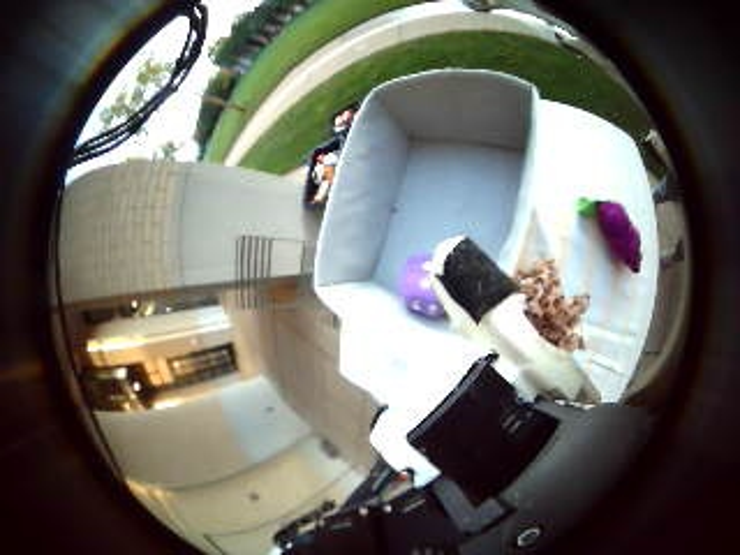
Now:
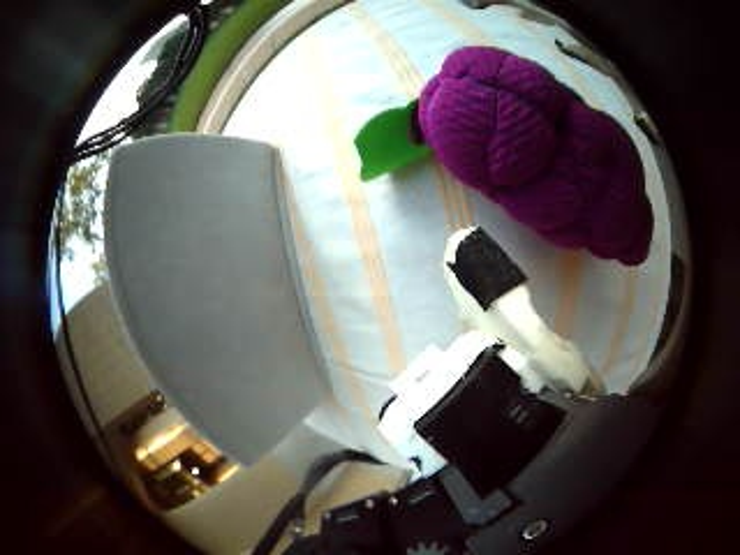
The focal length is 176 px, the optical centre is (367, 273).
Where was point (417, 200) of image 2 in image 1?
[585, 225]
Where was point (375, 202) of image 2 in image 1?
[572, 216]
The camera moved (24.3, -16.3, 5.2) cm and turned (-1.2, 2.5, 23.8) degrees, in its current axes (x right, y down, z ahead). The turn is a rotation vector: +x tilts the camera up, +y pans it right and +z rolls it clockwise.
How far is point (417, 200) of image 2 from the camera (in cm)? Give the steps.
In image 1: (585, 225)
Lens distortion: too large to triangulate
Depth ≈ 9.9 cm
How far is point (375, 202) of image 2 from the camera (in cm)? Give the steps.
In image 1: (572, 216)
Lens distortion: too large to triangulate
Depth ≈ 11.3 cm
